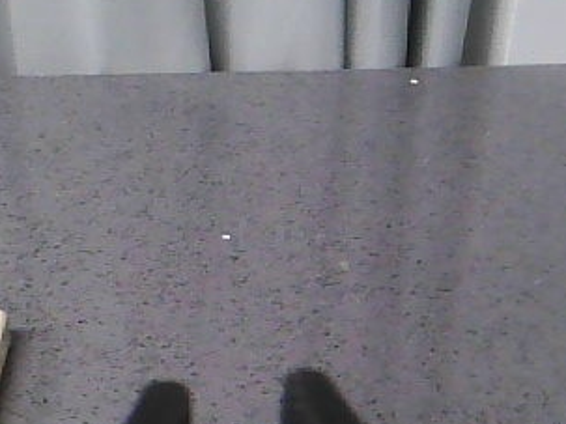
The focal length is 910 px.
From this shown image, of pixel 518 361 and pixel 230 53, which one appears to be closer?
pixel 518 361

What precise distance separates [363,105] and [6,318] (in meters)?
0.356

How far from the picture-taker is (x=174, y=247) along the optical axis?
1.741 ft

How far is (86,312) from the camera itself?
1.562 ft

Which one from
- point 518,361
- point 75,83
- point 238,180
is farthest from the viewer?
point 75,83

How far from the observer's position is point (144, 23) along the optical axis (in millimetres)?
724

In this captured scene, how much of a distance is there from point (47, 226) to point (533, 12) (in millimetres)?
436

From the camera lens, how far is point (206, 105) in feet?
2.293

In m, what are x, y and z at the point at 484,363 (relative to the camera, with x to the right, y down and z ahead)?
(0.098, 0.074, 0.454)

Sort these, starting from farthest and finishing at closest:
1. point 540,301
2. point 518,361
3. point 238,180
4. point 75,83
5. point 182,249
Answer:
point 75,83 > point 238,180 > point 182,249 > point 540,301 > point 518,361

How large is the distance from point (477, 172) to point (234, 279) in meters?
0.203

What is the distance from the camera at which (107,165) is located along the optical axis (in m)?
0.614

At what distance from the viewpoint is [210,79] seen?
0.741 meters

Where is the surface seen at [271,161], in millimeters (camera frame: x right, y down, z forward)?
(-8, -35, 626)

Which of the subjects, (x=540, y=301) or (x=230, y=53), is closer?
(x=540, y=301)

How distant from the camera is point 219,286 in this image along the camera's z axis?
0.500 metres

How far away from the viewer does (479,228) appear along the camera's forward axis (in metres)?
0.559

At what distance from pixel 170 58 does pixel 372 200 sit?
24.7 centimetres

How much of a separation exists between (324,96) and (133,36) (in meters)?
0.161

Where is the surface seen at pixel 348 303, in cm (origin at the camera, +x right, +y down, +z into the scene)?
(3.5, 4.9, 49.1)

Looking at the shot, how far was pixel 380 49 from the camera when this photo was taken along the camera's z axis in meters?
0.752

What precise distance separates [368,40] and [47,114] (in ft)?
0.869

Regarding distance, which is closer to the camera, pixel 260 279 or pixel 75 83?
pixel 260 279
